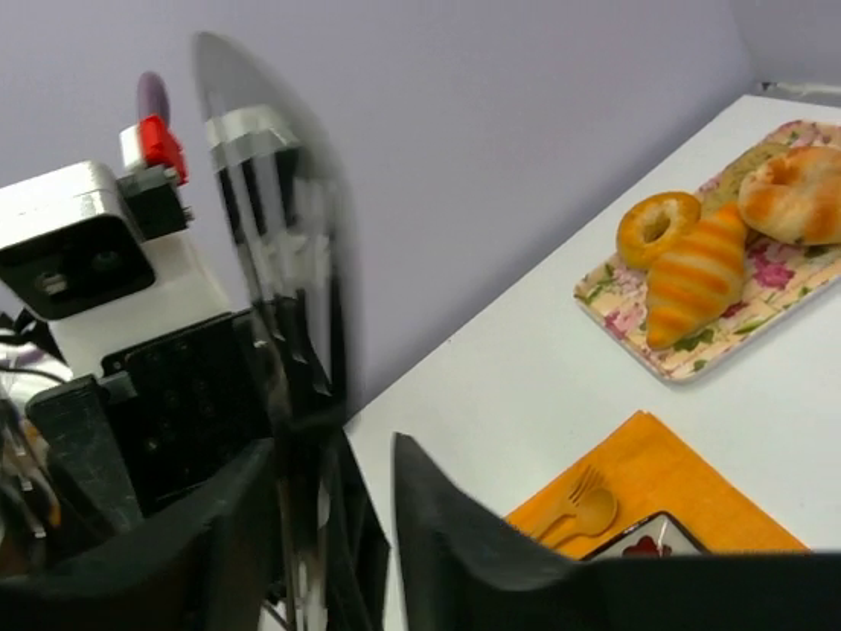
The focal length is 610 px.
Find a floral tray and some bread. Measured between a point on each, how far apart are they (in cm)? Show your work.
Floral tray: pixel (785, 273), depth ≈ 54.0 cm
Bread: pixel (697, 278), depth ≈ 54.0 cm
Offset in the image plane ≈ 8.1 cm
Depth offset = 54.0 − 54.0 = 0.0 cm
Straight-line distance = √(offset in the image plane² + depth offset²) = √(8.1² + 0.0²) = 8.1 cm
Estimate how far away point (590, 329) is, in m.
0.67
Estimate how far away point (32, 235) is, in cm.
17.1
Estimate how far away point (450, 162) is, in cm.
75.1
